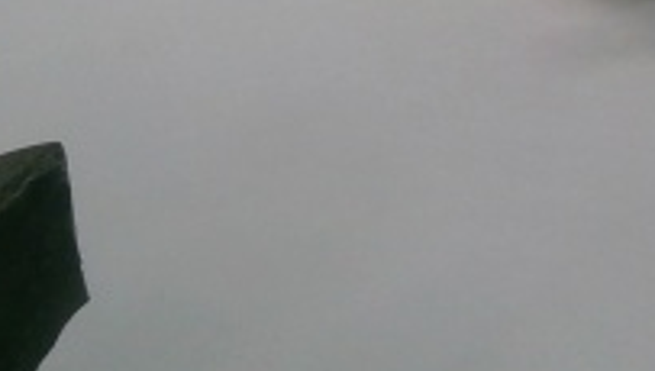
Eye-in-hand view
- Distance from camera to pixel x=221, y=130: does it exceed 56 cm? Write 1 for yes and 0 for no.
- 0
- Compared with pixel x=366, y=104, is pixel x=27, y=288 closer to the camera? Write 1 for yes and 0 for no.
- 1
- Next, the distance between pixel x=530, y=88 and pixel x=546, y=346.
- Approximately 14.6 cm.
- Which is closest to the camera between pixel x=8, y=50 and pixel x=514, y=324?
- Pixel x=514, y=324.
- Is it the case that pixel x=546, y=346 is closer to the camera than pixel x=530, y=88? Write 1 for yes and 0 for no.
- 1
- Measure pixel x=27, y=288 to pixel x=221, y=130, straight line.
- Approximately 20.5 cm.
